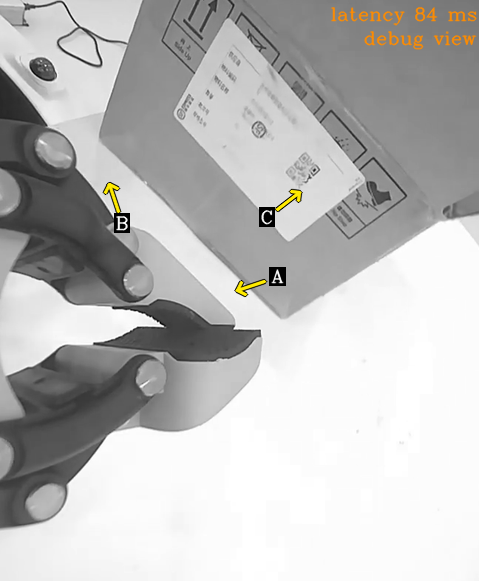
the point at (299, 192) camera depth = 273 mm
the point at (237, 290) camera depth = 334 mm
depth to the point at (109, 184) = 307 mm
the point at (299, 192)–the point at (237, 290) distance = 104 mm
